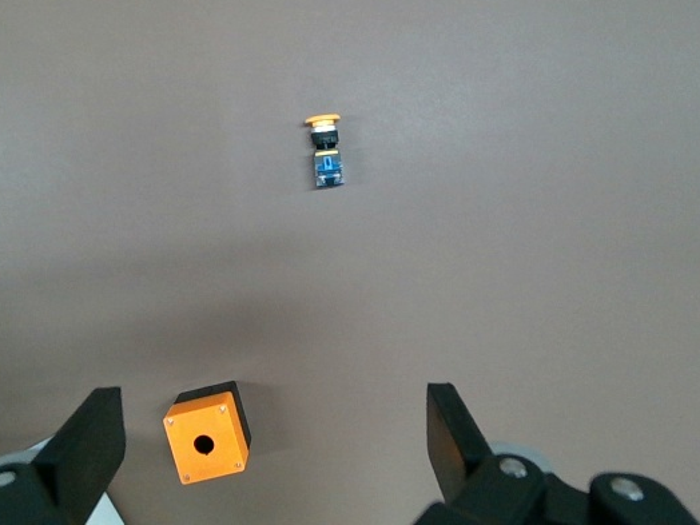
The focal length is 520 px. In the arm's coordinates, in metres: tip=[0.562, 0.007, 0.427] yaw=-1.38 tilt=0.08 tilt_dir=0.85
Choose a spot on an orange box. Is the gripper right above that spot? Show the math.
Orange box: pixel (206, 425)
Spot straight below the gripper: (313, 237)
Gap right in the image ≈ -0.114 m
Gap up in the image ≈ -0.195 m
Image right, in the arm's axes = (cos(yaw), sin(yaw)) = (cos(-1.38), sin(-1.38)) = (0.190, -0.982)
Image up, in the arm's axes = (-sin(yaw), cos(yaw)) = (0.982, 0.190)
Move = gap right * image right + gap up * image up = -0.114 * (0.190, -0.982) + (-0.195) * (0.982, 0.190) = (-0.213, 0.075) m
Target = tip + move = (0.562, 0.007) + (-0.213, 0.075) = (0.349, 0.082) m
Distance to move = sqrt((-0.213)^2 + 0.075^2) = 0.226 m
Lined up (within 0.02 m)? 0.226 >= 0.02, so no
